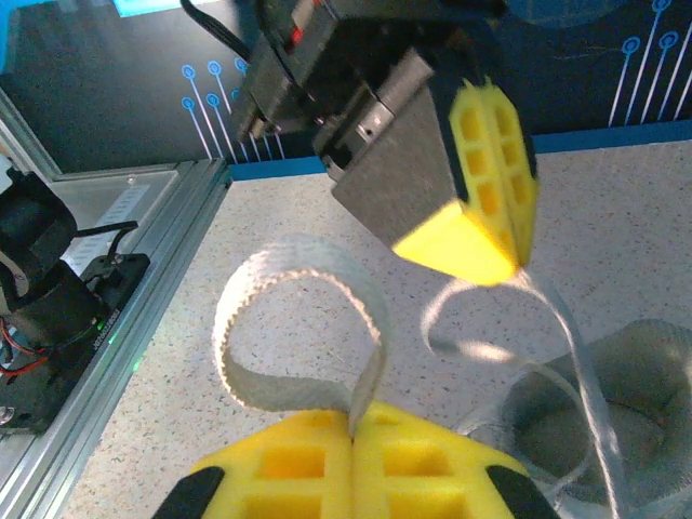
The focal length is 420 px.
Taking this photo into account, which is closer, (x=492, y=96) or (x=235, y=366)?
(x=235, y=366)

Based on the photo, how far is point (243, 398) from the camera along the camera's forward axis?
6.7cm

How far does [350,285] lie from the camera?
64mm

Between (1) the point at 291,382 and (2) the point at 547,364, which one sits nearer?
(1) the point at 291,382

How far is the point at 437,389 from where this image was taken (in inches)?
11.79

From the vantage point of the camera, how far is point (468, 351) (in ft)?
1.035

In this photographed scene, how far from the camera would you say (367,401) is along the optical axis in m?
0.073

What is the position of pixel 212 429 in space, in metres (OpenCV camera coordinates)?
(-0.098, 0.120, 0.304)

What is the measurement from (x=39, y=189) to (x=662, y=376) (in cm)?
41.8

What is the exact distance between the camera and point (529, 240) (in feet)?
0.475

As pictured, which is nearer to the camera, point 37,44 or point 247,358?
point 247,358

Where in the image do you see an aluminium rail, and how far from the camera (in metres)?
[130, 324], 0.397 metres

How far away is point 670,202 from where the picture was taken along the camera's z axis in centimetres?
39.9

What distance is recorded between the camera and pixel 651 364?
0.180m

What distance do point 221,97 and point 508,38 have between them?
359 millimetres

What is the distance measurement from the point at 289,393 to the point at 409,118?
89mm

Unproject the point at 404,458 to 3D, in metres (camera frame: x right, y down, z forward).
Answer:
(0.010, 0.033, 0.072)

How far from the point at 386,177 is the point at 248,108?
0.053m
